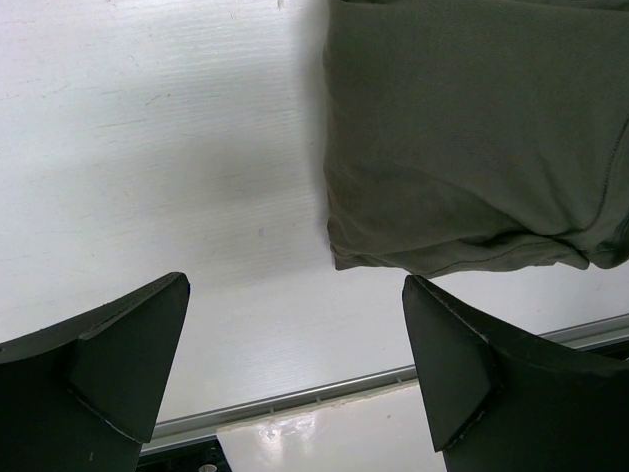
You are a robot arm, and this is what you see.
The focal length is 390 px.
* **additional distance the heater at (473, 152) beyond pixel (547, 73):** heater not found
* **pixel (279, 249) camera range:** 309 millimetres
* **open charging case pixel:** can't see any open charging case
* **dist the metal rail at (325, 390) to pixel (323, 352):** 61 millimetres
